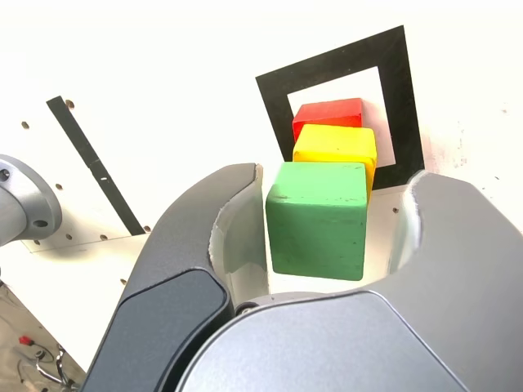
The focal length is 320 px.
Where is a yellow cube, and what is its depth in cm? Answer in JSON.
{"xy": [322, 143], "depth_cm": 16.2}
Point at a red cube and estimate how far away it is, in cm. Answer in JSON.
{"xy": [344, 113], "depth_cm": 18.6}
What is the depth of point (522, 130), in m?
0.199
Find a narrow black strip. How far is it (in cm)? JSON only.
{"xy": [57, 105], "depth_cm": 28.1}
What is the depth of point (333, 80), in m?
0.213
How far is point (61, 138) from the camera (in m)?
0.299
